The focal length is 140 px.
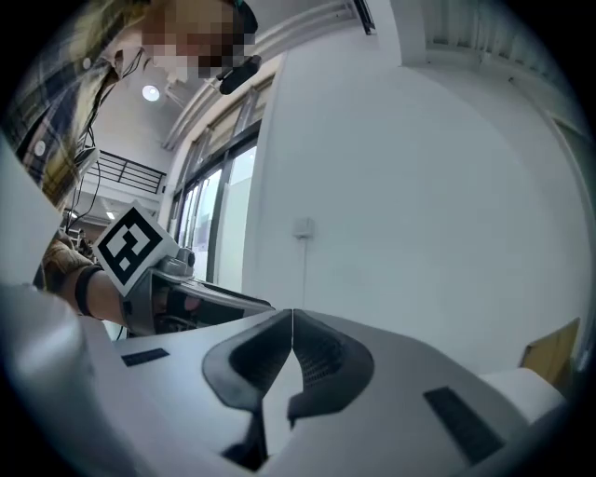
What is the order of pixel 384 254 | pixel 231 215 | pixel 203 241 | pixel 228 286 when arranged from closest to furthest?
pixel 384 254
pixel 228 286
pixel 231 215
pixel 203 241

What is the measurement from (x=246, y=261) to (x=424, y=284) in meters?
0.812

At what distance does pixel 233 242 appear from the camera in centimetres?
137.3

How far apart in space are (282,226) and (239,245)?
78.3 centimetres

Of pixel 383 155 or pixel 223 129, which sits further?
pixel 223 129

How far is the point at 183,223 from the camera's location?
219.0 centimetres

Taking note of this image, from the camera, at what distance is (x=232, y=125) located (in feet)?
7.440

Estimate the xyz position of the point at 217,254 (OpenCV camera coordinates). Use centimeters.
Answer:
(-90.1, 17.4, 147.5)

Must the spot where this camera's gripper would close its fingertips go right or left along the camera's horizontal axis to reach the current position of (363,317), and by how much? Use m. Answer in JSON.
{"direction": "right", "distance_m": 0.251}

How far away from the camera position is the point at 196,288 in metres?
0.110

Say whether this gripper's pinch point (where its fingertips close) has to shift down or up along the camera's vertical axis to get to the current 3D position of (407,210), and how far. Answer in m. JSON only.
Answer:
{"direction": "up", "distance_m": 0.161}

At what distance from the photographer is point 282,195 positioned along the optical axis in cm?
72.5

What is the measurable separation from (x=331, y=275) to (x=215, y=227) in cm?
150.0

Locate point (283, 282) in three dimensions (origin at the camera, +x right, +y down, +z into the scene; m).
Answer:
(-0.061, 0.202, 0.639)

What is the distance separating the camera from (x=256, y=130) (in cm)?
135.2

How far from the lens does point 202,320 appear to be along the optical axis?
0.106 meters

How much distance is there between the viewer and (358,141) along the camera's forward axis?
0.561 m

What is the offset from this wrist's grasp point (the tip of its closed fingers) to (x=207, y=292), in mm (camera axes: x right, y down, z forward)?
(-76, -4, 6)

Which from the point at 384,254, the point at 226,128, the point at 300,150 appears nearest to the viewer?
the point at 384,254

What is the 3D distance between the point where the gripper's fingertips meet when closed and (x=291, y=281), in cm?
53.1

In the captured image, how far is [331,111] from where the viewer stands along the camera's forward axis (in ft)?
2.163

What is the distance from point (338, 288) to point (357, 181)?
1.466 feet

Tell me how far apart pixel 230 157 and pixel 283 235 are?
1.691 meters

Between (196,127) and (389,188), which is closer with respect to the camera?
(389,188)

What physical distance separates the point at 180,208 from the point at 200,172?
3.117 ft

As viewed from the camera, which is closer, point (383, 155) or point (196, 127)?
point (383, 155)

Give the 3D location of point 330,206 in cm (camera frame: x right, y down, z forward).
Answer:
(14.4, -14.3, 58.8)
